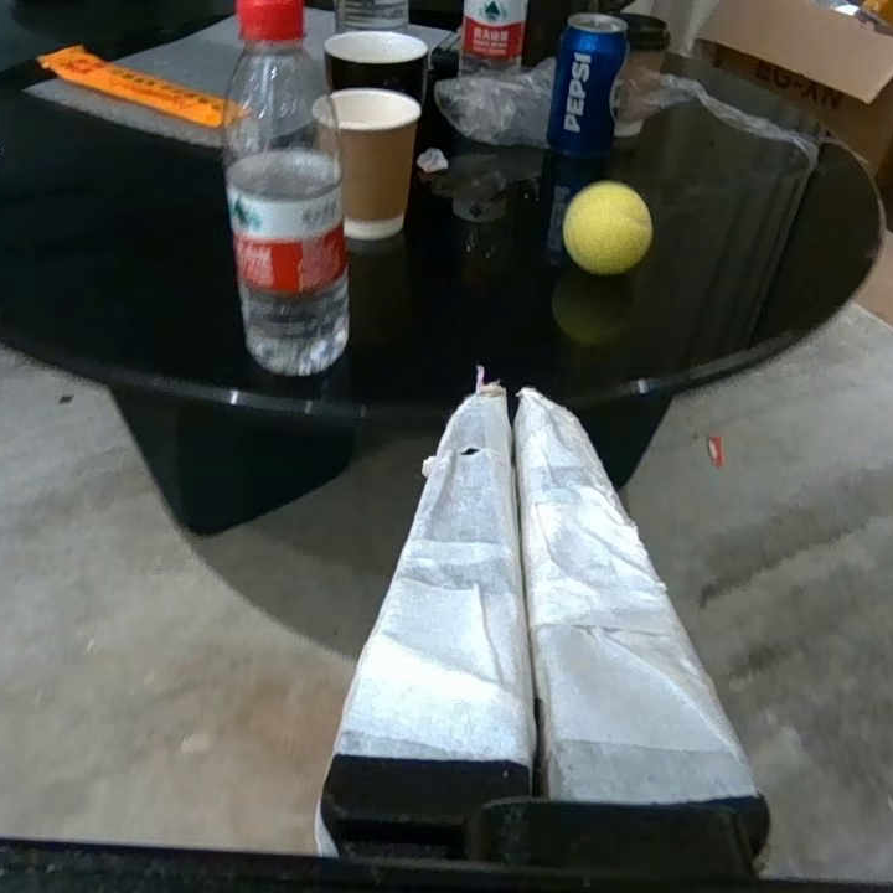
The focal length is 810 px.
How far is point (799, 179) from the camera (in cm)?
76.7
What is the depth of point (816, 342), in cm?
133.3
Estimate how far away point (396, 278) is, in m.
0.607
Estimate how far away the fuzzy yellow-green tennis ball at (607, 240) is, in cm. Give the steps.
Actual size ≈ 6.8 cm
Edges: (607, 181), (607, 274)
Size in the image = 274 - 181 = 93 px
Depth = focal length · actual size / size in the image = 810 · 6.8 / 93 = 59.2 cm
